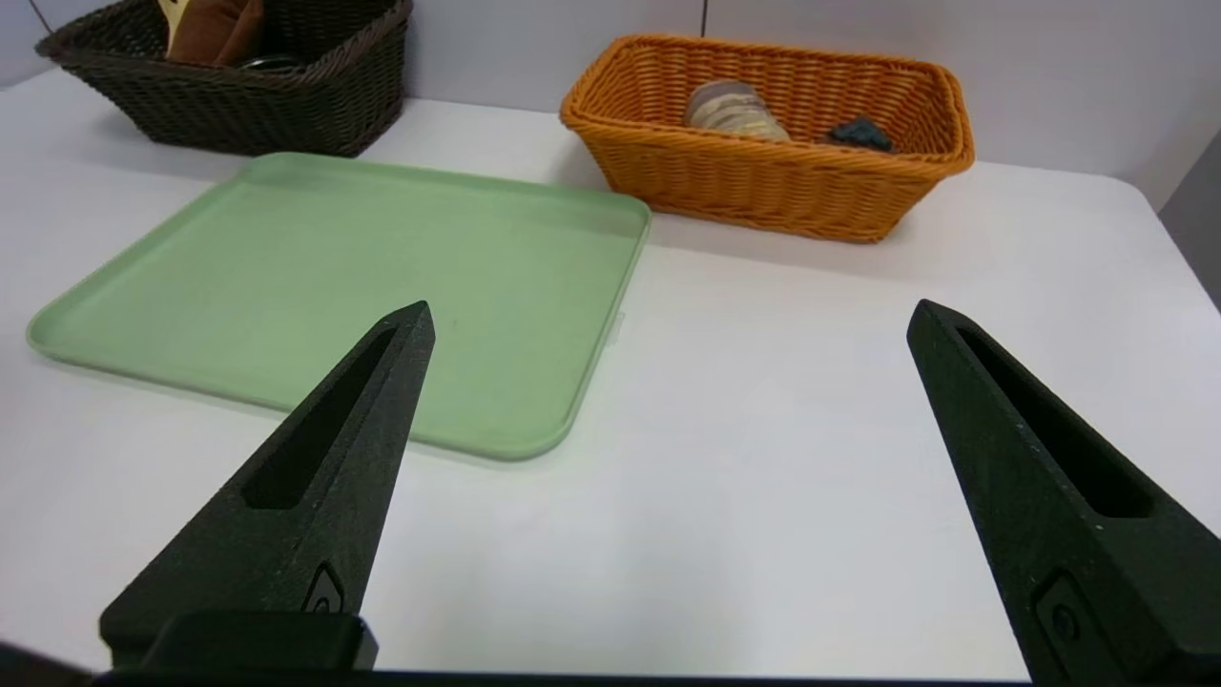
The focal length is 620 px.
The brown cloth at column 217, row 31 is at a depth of 23.4 in.
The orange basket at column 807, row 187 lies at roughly 17.7 in from the camera.
